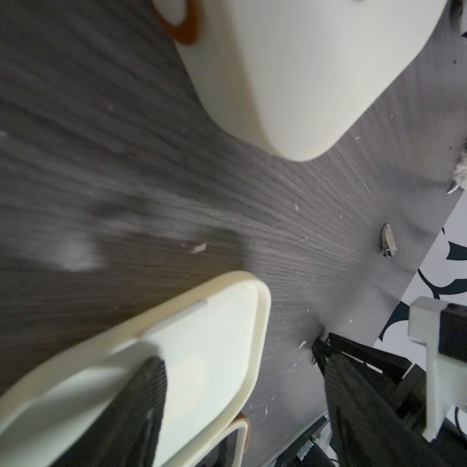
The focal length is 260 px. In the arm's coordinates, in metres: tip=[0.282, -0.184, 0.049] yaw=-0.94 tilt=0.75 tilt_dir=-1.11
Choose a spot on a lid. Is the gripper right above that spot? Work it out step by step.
Lid: pixel (204, 331)
Going straight down, the gripper lands at: (201, 329)
Offset right in the image ≈ 0.002 m
Offset up in the image ≈ -0.003 m
Image right, in the arm's axes = (cos(yaw), sin(yaw)) = (cos(-0.94), sin(-0.94)) = (0.590, -0.808)
Image up, in the arm's axes = (-sin(yaw), cos(yaw)) = (0.808, 0.590)
Move = offset right × image right + offset up × image up = 0.002 × (0.590, -0.808) + (-0.003) × (0.808, 0.590) = (-0.001, -0.003) m
Target = tip + move = (0.282, -0.184) + (-0.001, -0.003) = (0.281, -0.187) m
Distance to move = √((-0.001)² + (-0.003)²) = 0.003 m
Lined up (within 0.02 m)? 0.003 < 0.02, so yes
